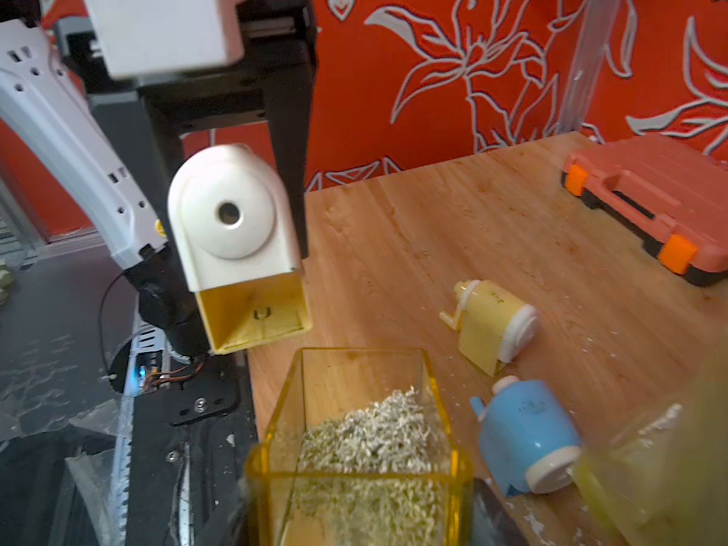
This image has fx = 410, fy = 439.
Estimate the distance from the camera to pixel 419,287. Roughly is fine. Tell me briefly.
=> It's about 55 centimeters away.
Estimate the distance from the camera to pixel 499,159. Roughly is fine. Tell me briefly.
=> It's about 78 centimeters away.
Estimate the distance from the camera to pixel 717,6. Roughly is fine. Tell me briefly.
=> It's about 60 centimeters away.
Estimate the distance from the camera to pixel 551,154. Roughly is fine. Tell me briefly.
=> It's about 78 centimeters away.
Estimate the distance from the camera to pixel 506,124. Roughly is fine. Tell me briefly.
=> It's about 85 centimeters away.
